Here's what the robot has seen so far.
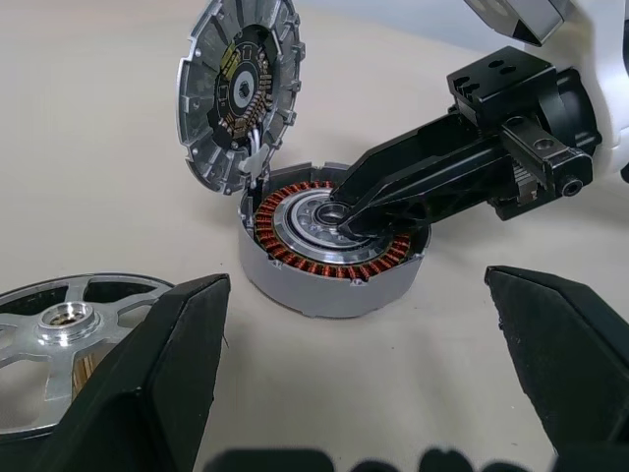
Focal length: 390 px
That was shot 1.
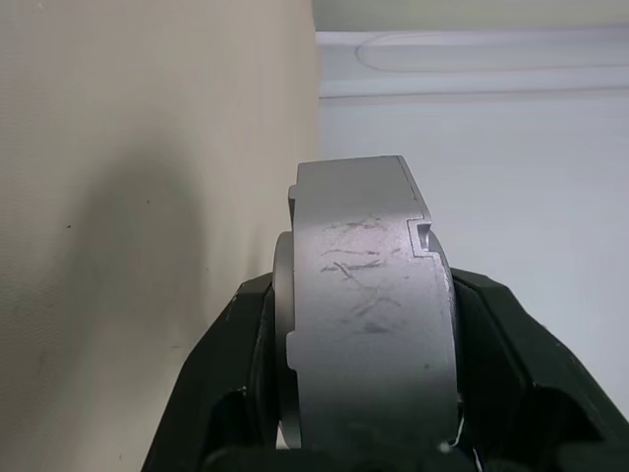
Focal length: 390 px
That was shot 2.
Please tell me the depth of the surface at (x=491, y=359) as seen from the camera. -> 6.6 centimeters
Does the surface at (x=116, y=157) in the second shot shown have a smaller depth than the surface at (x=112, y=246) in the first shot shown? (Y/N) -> Y
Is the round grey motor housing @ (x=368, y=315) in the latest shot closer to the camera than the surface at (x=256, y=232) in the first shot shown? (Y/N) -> Y
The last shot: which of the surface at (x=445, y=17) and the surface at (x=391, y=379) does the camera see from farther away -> The surface at (x=445, y=17)
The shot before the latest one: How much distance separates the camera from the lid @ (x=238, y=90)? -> 14.8 centimeters
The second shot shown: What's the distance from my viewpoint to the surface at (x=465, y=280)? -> 8.1 centimeters
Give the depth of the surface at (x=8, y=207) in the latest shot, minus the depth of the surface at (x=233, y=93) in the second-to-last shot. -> -7.1 centimeters
